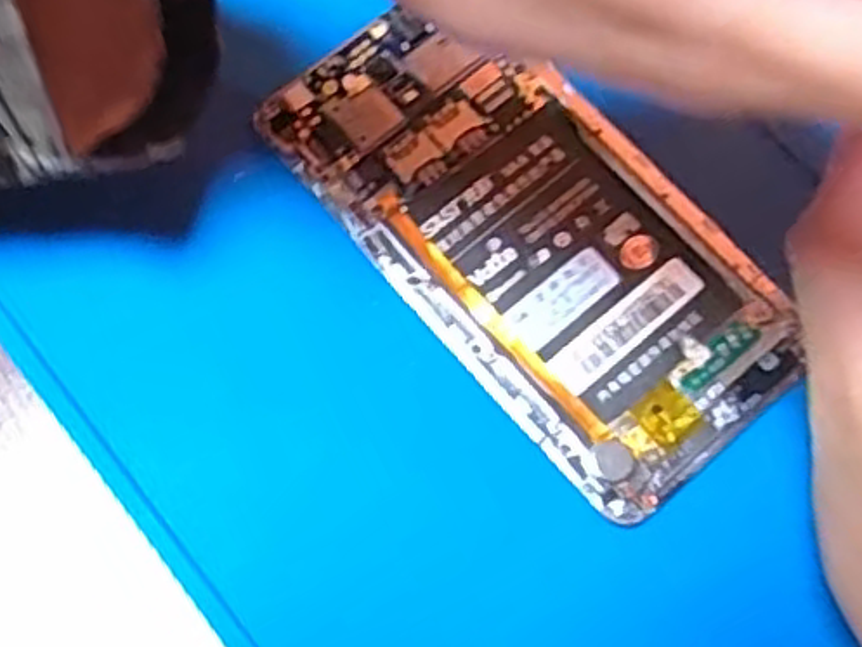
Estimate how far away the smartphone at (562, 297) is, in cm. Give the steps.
Edges: (350, 36), (726, 447)
Real size parallel to the image plane ≈ 14.1 cm
Size in the image = √((726 - 350)² + (447 - 36)²) = 557 px
Focal length ≈ 1020 px
Depth = focal length · real size / size in the image = 1020 · 14.1 / 557 = 25.8 cm
